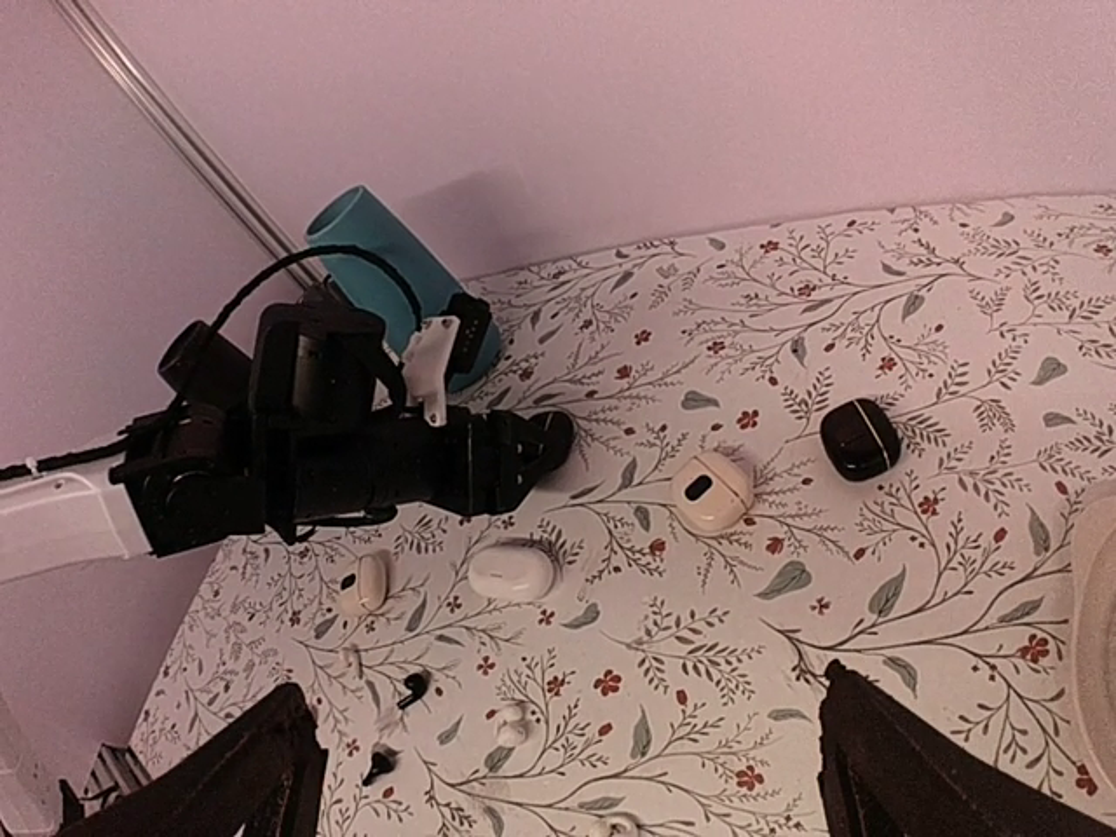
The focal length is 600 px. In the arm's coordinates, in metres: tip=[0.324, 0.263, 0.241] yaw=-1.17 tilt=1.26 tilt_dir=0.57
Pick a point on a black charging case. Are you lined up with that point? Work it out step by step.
Black charging case: pixel (862, 443)
Where the gripper would land if lowered straight down: (786, 802)
Offset right in the image ≈ 0.092 m
Offset up in the image ≈ 0.183 m
Image right, in the arm's axes = (cos(yaw), sin(yaw)) = (cos(-1.17), sin(-1.17)) = (0.390, -0.921)
Image up, in the arm's axes = (-sin(yaw), cos(yaw)) = (0.921, 0.390)
Move = offset right × image right + offset up × image up = 0.092 × (0.390, -0.921) + 0.183 × (0.921, 0.390) = (0.204, -0.013) m
Target = tip + move = (0.324, 0.263) + (0.204, -0.013) = (0.528, 0.250) m
Length of the move = √(0.204² + (-0.013)²) = 0.204 m
Lined up (within 0.02 m)? 0.204 ≥ 0.02, so no
